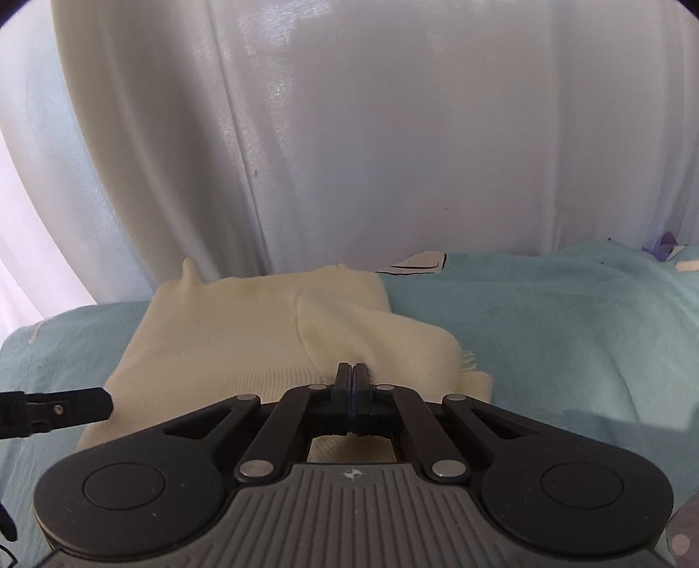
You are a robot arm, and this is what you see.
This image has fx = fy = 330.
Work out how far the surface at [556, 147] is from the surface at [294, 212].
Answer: 32.9 cm
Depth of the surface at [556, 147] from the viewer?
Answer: 30.7 cm
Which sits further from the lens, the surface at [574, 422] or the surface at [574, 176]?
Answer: the surface at [574, 176]
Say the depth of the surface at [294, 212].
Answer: 36.5 cm
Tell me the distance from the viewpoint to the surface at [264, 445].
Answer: 6.3 cm
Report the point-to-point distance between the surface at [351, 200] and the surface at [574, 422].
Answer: 30.9 cm
